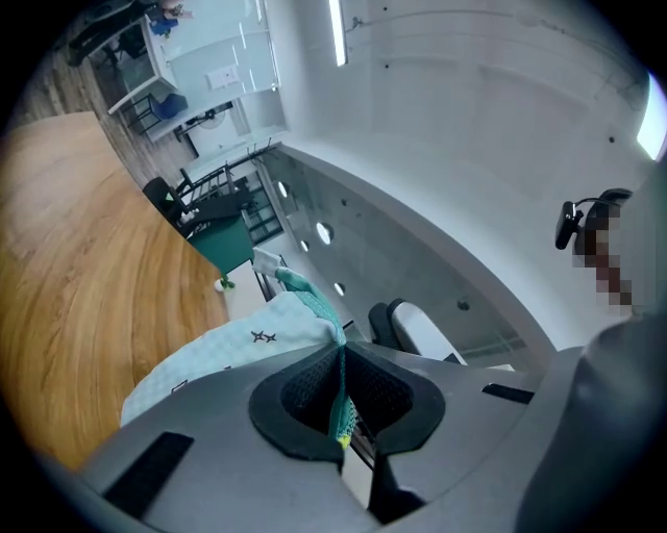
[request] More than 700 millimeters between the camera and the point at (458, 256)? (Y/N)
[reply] Y
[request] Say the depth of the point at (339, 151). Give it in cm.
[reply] 207.5 centimeters
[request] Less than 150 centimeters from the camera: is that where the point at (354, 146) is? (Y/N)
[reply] N
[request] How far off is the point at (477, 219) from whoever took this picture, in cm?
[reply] 110.2 centimeters
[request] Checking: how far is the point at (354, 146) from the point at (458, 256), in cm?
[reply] 232.3 centimeters
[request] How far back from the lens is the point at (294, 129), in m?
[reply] 2.641 meters
